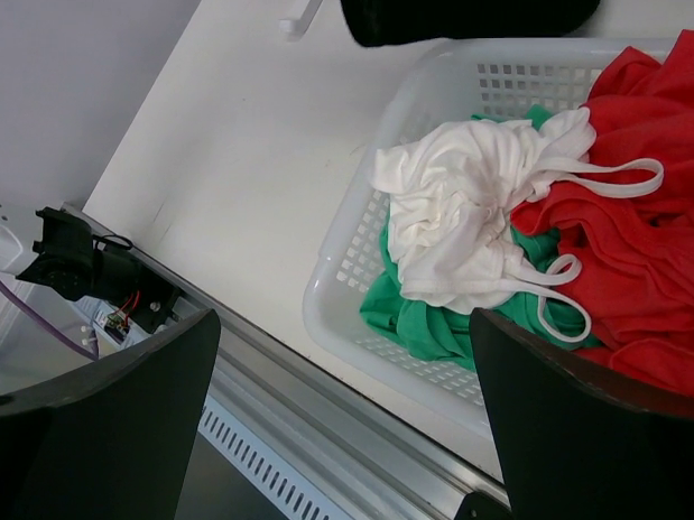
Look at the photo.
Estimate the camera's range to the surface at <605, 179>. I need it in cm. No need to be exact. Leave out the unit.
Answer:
25
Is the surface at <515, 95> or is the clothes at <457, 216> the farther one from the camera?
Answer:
surface at <515, 95>
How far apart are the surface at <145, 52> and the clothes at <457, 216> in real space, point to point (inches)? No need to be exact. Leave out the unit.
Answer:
31
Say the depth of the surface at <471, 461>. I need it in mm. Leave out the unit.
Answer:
339
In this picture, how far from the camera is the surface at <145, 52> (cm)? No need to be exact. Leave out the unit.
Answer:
82
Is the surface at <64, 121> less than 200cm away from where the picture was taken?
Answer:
yes
